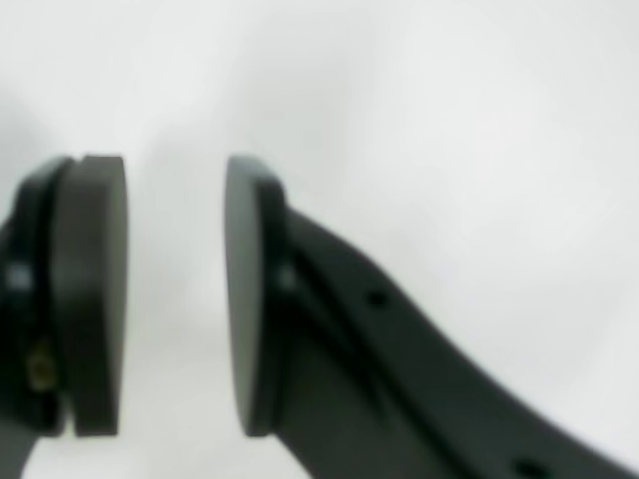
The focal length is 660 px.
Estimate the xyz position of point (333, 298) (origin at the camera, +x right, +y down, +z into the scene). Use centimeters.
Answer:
(0.1, 0.7, 8.5)

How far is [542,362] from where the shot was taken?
7.86 inches

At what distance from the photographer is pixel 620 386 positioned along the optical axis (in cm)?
20.4

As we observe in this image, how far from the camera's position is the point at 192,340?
0.176 metres

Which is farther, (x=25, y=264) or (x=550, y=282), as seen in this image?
(x=550, y=282)

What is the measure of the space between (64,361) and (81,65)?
0.125m

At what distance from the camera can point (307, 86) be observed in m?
0.200

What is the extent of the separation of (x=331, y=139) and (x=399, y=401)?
0.137 meters

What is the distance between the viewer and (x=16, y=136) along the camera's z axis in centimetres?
17.5

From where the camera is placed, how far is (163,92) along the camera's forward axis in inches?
7.43

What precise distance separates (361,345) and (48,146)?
0.436 feet

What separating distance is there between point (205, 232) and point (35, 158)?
2.07 inches

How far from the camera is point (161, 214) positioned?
181mm

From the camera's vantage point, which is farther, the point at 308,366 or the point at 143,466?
the point at 143,466

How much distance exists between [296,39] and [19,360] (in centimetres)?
14.6

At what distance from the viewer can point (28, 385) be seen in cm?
8.7

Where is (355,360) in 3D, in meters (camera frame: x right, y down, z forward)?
(0.004, 0.014, 0.078)

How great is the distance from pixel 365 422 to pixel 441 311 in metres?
0.122

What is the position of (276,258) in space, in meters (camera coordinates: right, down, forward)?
(-0.006, 0.003, 0.091)

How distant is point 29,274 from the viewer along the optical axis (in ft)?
0.265
